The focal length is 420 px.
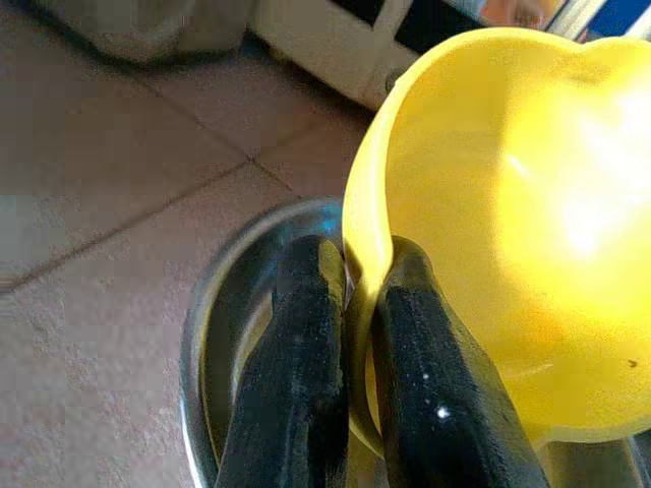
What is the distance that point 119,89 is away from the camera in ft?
0.721

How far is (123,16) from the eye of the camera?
0.646ft

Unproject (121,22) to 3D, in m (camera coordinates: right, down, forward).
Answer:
(-0.101, -0.108, 0.198)

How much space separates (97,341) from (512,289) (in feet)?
0.488

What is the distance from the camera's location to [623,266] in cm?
15.0

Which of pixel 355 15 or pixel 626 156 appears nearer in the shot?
pixel 626 156

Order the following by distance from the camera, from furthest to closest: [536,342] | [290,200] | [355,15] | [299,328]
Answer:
[355,15] → [290,200] → [536,342] → [299,328]

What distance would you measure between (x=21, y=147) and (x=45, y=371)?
103 mm

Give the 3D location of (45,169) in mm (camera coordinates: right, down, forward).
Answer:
(-116, -31, 167)

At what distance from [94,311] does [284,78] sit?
0.220 meters

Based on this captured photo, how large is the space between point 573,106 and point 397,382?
14.0cm

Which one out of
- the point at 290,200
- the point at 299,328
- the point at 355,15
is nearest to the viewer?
the point at 299,328

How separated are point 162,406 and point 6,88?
0.168 meters

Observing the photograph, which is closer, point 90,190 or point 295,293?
point 295,293

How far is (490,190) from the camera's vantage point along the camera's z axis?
0.536 ft

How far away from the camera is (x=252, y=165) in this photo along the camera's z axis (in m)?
0.221

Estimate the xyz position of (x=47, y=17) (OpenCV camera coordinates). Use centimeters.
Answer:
(-14.9, -12.0, 21.6)

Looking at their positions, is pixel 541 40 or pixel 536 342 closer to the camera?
pixel 541 40

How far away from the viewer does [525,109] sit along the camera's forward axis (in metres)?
0.154

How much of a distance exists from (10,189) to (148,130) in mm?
71

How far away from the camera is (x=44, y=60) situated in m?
0.212

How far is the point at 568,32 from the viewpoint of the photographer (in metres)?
0.216

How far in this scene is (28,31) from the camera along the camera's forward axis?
8.73 inches
